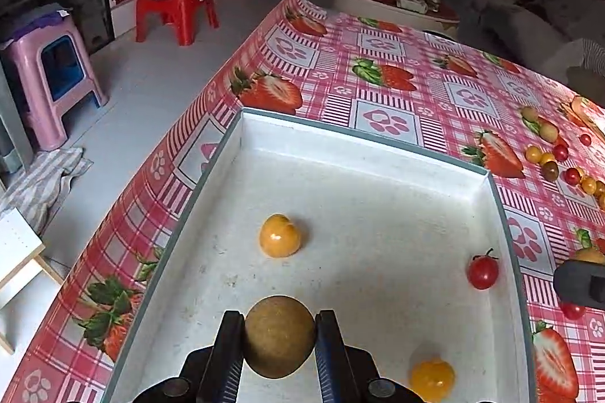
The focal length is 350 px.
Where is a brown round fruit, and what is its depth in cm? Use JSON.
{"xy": [279, 336], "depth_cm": 10.6}
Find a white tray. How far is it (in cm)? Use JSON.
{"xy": [368, 160], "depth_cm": 26.9}
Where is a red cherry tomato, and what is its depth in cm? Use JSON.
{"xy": [482, 271], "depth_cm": 20.6}
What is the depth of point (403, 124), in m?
0.341
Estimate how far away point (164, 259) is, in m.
0.175
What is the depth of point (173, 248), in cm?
18.2
